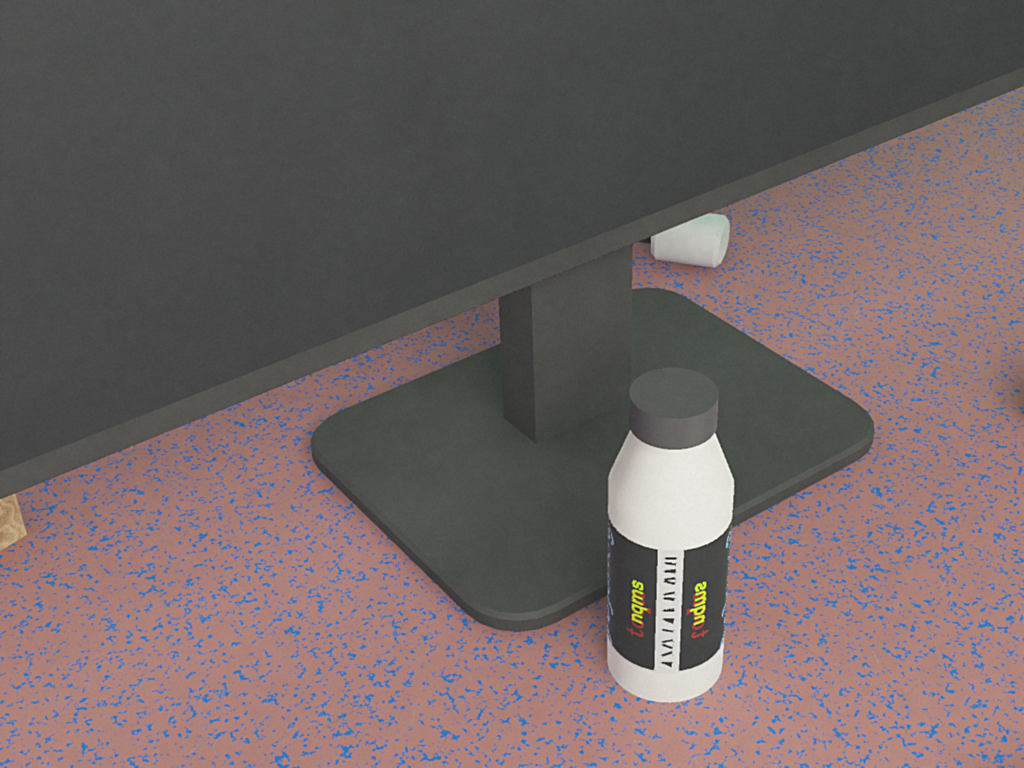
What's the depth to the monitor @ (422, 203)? about 567 millimeters
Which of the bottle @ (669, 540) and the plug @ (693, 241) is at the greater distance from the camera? the plug
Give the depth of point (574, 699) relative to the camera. about 568 millimeters
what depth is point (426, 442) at about 686 millimeters
